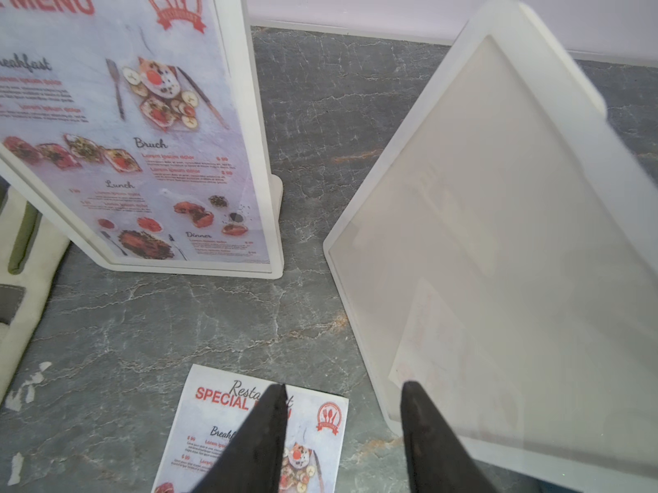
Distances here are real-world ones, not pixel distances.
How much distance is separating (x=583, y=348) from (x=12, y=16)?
0.817 feet

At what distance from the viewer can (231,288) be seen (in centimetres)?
27.1

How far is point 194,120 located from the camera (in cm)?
14.5

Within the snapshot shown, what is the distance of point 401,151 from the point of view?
153mm

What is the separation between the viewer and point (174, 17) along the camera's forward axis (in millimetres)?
111

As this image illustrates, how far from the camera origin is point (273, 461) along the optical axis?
0.08 meters

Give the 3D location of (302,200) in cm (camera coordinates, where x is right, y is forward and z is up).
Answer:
(-2.8, 30.3, 4.7)

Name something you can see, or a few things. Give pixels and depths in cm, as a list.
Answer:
- empty menu holder [516, 256]: 11.0 cm
- loose SPECIAL MENU sheet [205, 445]: 23.2 cm
- red SPECIAL MENU sheet [111, 127]: 15.2 cm

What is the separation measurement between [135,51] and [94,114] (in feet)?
0.15

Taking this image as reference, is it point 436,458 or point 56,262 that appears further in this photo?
point 56,262

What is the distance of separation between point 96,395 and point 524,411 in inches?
12.17

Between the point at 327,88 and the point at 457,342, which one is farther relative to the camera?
the point at 327,88

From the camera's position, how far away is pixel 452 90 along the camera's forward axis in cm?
11.8

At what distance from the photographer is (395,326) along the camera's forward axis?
0.20m

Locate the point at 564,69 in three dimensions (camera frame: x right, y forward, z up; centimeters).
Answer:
(7.5, 8.4, 5.3)

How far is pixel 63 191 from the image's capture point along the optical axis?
7.52 inches

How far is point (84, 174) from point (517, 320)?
0.25m

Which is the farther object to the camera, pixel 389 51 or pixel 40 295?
pixel 389 51
